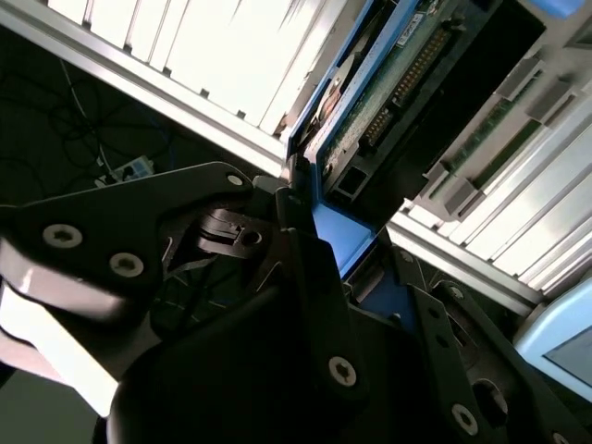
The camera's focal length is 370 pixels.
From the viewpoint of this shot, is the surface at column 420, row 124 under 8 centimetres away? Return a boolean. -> false
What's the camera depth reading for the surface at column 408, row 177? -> 12.6 centimetres
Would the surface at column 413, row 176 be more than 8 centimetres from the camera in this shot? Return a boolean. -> true
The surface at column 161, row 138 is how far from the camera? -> 124.7 centimetres
